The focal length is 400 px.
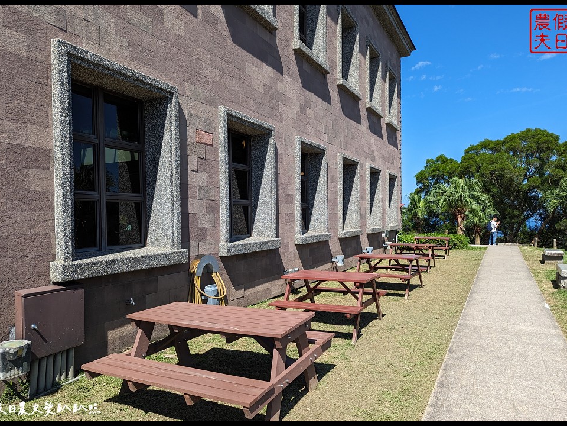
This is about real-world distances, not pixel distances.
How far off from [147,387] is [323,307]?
2344 mm

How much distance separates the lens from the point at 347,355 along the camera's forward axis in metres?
4.49

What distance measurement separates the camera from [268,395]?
264 cm

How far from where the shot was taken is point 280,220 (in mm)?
7738

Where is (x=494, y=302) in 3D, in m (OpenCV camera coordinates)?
(3.68, 1.55, 7.03)

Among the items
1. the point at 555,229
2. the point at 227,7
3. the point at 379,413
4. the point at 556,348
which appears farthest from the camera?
the point at 555,229

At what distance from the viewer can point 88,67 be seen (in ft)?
13.2

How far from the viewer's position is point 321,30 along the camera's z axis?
367 inches

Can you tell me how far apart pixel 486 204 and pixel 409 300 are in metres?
17.9

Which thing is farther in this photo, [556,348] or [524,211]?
[524,211]

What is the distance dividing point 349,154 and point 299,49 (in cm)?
383

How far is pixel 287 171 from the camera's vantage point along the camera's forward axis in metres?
7.93

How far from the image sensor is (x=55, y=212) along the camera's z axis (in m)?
3.73

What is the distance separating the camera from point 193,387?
2.56 m

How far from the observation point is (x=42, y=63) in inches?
145

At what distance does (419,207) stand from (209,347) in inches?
784

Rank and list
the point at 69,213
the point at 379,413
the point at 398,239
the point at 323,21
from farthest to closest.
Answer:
the point at 398,239 → the point at 323,21 → the point at 69,213 → the point at 379,413

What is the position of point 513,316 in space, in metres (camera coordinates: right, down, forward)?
(3.41, 1.54, 5.99)

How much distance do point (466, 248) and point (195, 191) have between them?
645 inches

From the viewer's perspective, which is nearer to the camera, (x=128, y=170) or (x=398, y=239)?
(x=128, y=170)

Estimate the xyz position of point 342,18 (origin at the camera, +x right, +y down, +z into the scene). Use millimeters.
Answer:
(1611, -5267, 10932)

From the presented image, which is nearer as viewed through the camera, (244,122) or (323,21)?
(244,122)

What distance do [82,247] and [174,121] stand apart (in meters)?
1.84
